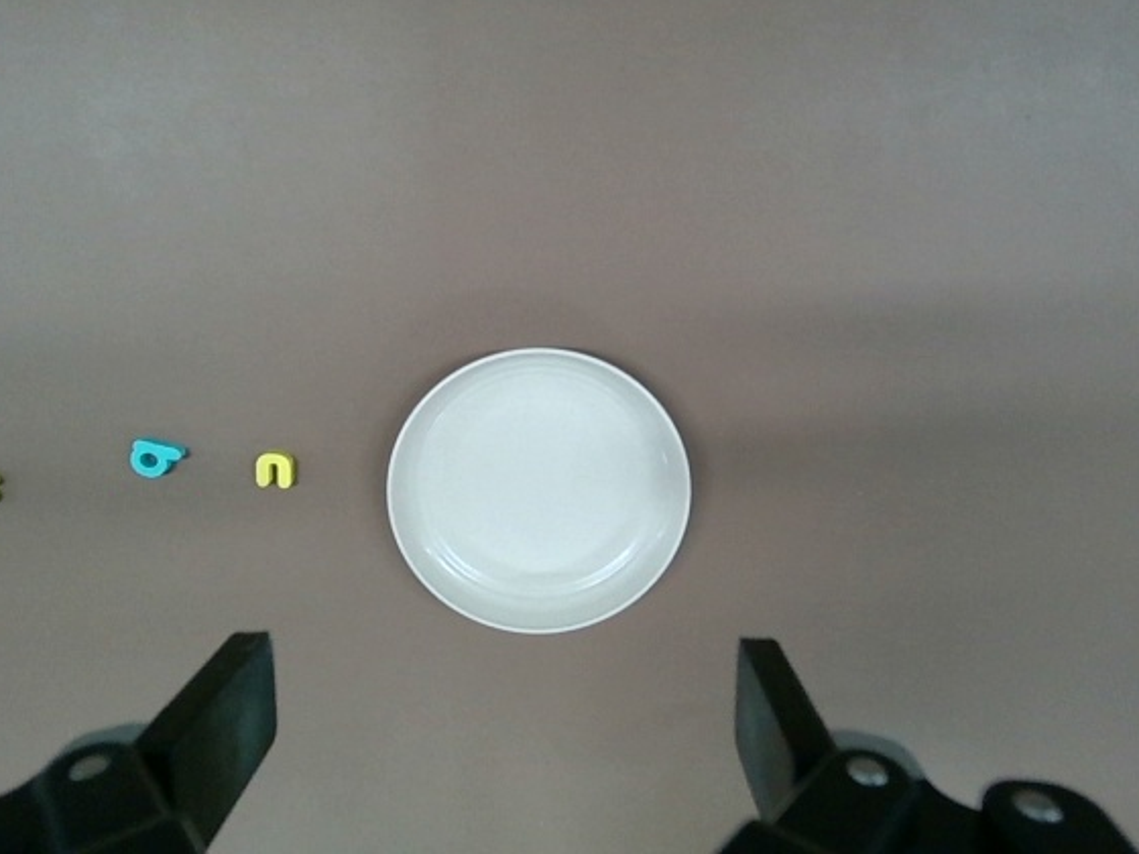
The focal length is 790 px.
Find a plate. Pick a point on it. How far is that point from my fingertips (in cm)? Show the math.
Where the fingertips would meet: at (512, 655), depth ≈ 16.4 cm
Plate: at (540, 472), depth ≈ 53.2 cm
Ahead = object depth − fingertip depth = 53.2 − 16.4 = 36.8 cm
Right of the fingertips ≈ -0.6 cm
Down from the fingertips ≈ 1.0 cm
Distance = √(ahead² + right² + down²) = √(36.8² + (-0.6)² + 1.0²) = 36.8 cm
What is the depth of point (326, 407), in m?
0.524
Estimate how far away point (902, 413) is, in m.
0.531
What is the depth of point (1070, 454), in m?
0.540
